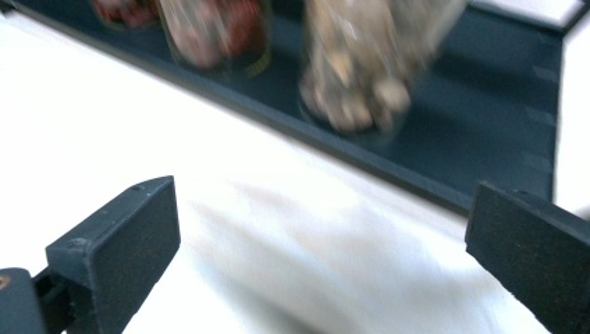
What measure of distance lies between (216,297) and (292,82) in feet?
0.420

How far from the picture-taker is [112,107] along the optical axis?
187 mm

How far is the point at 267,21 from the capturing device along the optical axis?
223 millimetres

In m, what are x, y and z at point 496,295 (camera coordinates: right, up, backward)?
(0.094, -0.060, -0.139)

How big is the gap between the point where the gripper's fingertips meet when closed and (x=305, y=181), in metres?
0.054

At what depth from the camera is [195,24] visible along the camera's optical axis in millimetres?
162

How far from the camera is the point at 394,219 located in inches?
6.20

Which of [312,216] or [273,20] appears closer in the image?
[312,216]

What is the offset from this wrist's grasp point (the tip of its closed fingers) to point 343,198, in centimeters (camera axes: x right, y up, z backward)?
(1.7, -1.0, -5.0)

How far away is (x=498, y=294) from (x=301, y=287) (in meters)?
0.092

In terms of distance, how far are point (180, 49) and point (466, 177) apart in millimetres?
176

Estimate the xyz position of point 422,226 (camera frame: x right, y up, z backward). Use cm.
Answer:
(6.6, -3.1, -15.6)

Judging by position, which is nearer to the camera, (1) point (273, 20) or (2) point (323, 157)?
(2) point (323, 157)

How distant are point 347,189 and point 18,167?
7.02 inches

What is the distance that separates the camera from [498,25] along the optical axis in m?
0.239

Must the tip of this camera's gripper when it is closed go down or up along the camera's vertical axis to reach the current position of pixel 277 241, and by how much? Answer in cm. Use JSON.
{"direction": "down", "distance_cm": 3.0}

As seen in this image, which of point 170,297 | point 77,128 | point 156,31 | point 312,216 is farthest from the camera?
point 156,31

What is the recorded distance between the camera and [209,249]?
144mm

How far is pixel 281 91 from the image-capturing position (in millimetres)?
184

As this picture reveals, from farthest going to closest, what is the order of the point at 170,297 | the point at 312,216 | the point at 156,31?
1. the point at 156,31
2. the point at 312,216
3. the point at 170,297

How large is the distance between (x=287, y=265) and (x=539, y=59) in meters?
0.233

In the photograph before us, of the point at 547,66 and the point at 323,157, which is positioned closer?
the point at 323,157

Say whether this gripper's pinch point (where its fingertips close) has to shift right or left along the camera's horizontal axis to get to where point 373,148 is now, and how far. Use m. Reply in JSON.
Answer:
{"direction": "right", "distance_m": 0.034}

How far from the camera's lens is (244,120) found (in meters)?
0.187

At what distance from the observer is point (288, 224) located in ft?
0.500

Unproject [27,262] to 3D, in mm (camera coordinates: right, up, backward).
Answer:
(-121, -43, -136)

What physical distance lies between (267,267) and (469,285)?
95 mm
